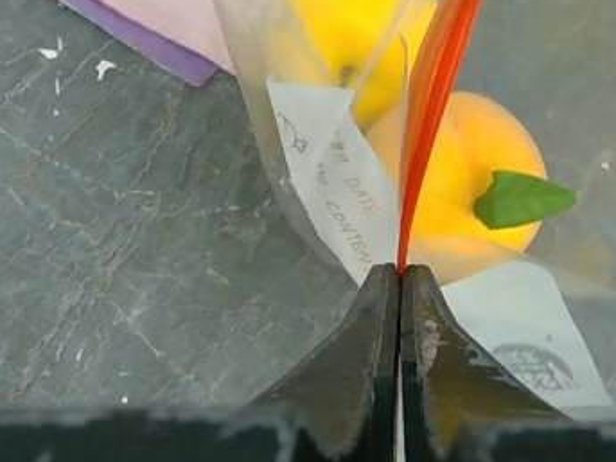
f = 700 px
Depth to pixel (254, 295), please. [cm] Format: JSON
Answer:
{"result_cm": 33.6}
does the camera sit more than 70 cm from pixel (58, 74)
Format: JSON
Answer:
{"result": false}
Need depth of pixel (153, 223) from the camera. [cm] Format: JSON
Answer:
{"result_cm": 33.5}
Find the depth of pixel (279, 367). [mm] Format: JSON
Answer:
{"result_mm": 330}
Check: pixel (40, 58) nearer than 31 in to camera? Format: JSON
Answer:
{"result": true}
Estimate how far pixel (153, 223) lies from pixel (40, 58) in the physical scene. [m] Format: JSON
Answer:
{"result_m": 0.095}
